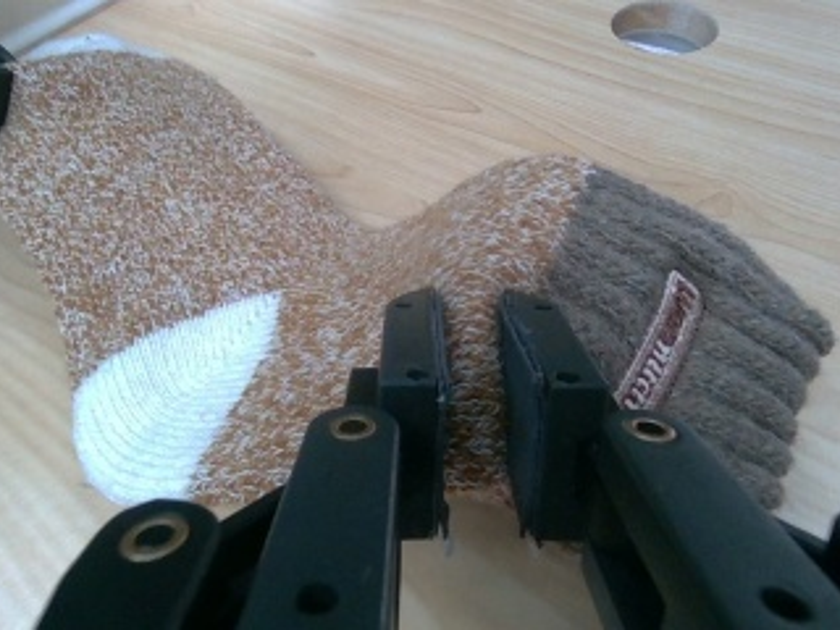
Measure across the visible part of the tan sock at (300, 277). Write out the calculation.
Real size ≈ 19.7 cm
Endpoints: (42, 276), (777, 279)
Apparent size = sqrt((777 - 42)^2 + (279 - 276)^2) = 735 px
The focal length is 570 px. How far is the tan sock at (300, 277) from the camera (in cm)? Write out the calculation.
Depth = focal length * real size / apparent size = 570 * 19.7 / 735 = 15.3 cm
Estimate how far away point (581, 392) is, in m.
0.07
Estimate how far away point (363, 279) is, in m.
0.15
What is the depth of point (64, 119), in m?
0.19
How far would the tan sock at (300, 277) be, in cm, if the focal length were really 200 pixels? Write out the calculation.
Depth = focal length * real size / apparent size = 200 * 19.7 / 735 = 5.4 cm
